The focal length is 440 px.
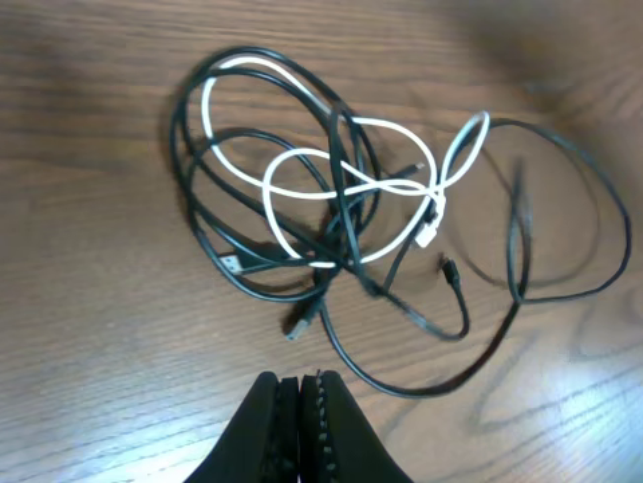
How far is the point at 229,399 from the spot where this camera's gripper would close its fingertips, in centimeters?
18.0

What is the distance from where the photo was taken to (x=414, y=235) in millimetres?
344

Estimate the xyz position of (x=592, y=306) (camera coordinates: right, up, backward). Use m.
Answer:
(0.264, -0.063, -0.433)

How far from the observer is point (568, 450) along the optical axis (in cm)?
38.5

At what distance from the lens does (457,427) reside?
33.3 centimetres

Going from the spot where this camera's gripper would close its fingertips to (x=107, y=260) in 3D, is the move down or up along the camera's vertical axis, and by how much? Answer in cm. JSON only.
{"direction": "up", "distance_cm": 2.3}

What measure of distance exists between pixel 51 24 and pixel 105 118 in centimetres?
6.2

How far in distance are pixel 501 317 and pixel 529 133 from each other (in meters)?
0.187

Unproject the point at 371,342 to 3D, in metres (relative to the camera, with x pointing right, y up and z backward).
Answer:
(0.035, -0.072, -0.310)

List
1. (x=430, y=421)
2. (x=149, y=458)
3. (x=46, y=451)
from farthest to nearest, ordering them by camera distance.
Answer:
(x=430, y=421) > (x=149, y=458) > (x=46, y=451)

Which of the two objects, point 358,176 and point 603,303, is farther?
point 603,303

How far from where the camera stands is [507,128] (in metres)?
0.418

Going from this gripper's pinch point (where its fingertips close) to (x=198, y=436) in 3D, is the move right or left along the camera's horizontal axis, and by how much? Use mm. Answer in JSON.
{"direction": "left", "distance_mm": 65}

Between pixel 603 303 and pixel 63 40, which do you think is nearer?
pixel 63 40

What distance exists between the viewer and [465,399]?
0.341 metres

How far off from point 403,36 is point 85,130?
269 millimetres

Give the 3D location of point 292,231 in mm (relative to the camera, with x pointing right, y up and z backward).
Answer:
(-20, 7, -292)

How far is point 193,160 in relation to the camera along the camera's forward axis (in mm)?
269

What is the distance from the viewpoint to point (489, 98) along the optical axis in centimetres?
41.4

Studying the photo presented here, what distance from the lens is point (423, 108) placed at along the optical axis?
0.372 meters

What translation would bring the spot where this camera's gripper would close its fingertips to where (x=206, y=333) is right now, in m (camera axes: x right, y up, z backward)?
(-0.063, -0.021, -0.162)

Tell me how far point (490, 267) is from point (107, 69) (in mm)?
324

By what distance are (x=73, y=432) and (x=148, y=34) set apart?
23.7 cm

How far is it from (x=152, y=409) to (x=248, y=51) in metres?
0.239

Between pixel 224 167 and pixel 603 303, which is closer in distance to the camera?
pixel 224 167

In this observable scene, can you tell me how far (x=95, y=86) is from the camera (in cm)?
25.0

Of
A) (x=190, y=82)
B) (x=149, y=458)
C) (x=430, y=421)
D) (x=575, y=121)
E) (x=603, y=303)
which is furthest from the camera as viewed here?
(x=575, y=121)
